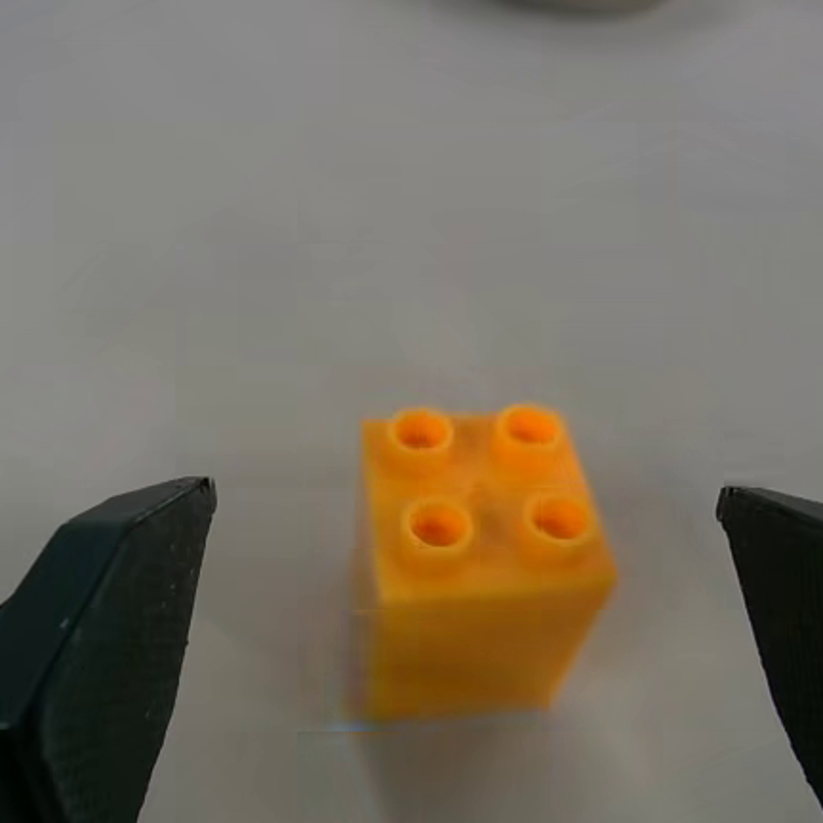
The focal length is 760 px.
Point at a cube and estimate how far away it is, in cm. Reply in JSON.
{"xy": [481, 561], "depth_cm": 10.7}
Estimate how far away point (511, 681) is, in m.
0.124
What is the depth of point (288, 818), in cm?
11.1
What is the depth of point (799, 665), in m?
0.082
